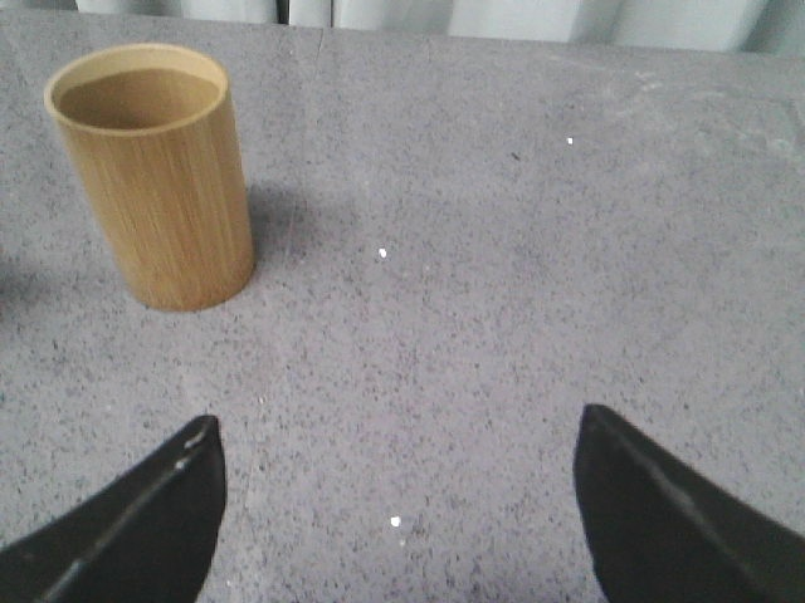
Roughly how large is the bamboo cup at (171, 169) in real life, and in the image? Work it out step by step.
Physical span: about 14.4 cm
Endpoints: (116, 47), (229, 297)
Span in the image = sqrt((229 - 116)^2 + (297 - 47)^2) = 274 px
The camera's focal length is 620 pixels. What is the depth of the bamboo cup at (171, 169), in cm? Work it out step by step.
Distance = focal length * physical span / span in the image = 620 * 14.4 / 274 = 32.6 cm
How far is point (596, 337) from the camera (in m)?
0.38
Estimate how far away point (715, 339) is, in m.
0.38
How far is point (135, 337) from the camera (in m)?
0.35
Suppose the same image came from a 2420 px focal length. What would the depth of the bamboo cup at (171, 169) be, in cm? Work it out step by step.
Distance = focal length * physical span / span in the image = 2420 * 14.4 / 274 = 127.2 cm
